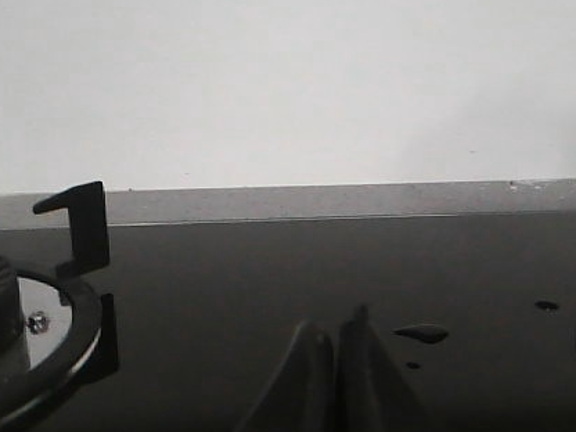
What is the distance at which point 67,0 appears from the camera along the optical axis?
20.03 inches

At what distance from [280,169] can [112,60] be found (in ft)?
0.507

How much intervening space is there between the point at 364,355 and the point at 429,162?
1.582 ft

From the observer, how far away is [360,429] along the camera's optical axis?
0.083 m

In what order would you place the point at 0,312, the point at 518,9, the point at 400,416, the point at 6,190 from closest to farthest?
the point at 400,416
the point at 0,312
the point at 518,9
the point at 6,190

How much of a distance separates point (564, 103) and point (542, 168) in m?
0.057

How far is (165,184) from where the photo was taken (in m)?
0.565

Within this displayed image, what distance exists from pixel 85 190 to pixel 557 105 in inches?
15.07

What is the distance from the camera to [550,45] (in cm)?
53.1

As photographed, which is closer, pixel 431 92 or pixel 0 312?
pixel 0 312

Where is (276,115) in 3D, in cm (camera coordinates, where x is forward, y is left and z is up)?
(54.6, 0.9, 8.1)

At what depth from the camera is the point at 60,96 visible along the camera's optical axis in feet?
1.755

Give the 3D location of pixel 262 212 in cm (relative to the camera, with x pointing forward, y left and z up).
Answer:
(51.3, 1.9, 0.3)

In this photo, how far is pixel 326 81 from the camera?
1.763 feet

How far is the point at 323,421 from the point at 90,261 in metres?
0.316

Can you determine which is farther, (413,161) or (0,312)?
(413,161)

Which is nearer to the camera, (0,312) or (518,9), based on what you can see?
(0,312)

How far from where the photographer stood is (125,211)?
522 mm

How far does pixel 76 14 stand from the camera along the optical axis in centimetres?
51.2

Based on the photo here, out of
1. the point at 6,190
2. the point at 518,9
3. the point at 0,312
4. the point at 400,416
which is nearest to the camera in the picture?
the point at 400,416

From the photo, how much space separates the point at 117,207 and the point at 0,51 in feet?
0.466

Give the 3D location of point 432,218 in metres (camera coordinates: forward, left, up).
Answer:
(0.487, -0.104, -0.002)

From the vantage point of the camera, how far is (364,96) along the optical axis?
0.543 meters
